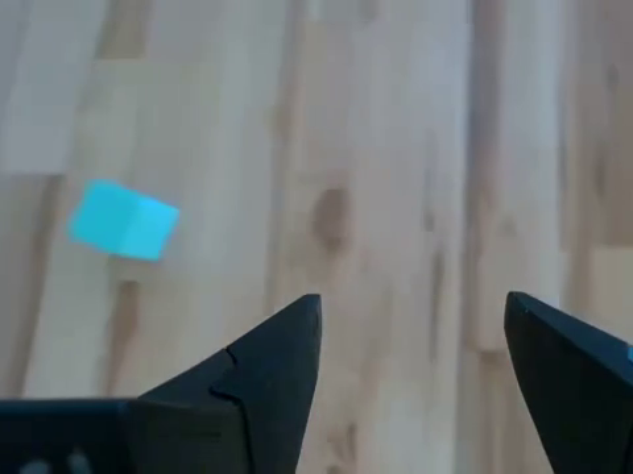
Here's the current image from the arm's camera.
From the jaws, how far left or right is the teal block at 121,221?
left by 12.6 centimeters

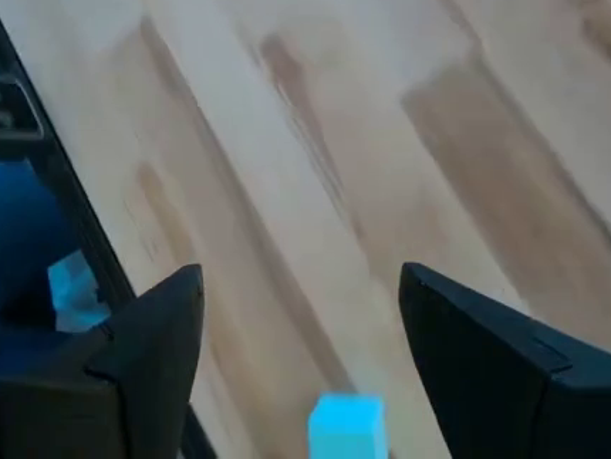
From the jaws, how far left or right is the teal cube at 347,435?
right by 2.6 centimeters

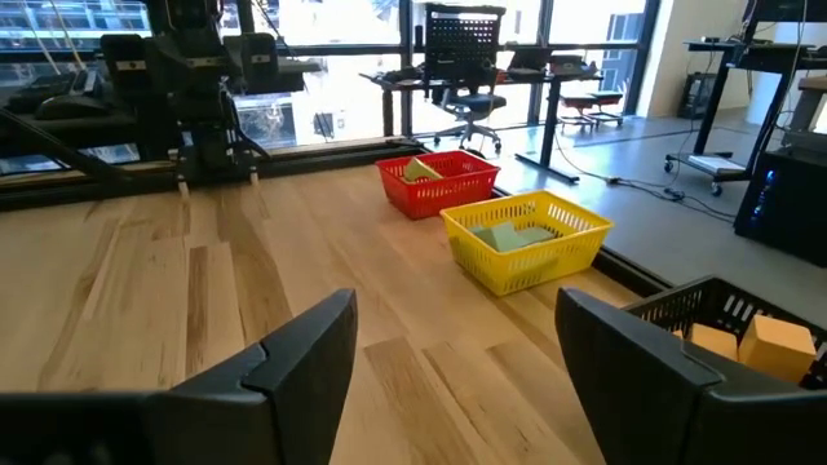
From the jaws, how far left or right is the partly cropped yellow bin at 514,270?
right by 7.8 centimeters

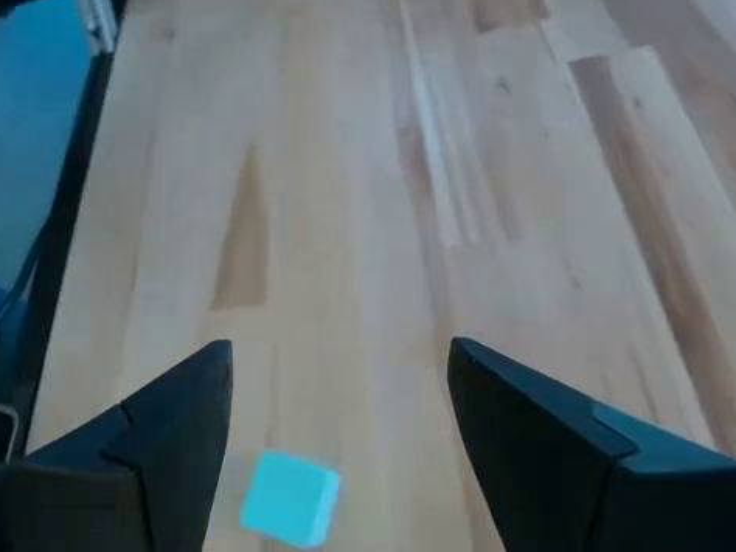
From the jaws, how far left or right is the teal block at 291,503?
left by 1.4 centimeters

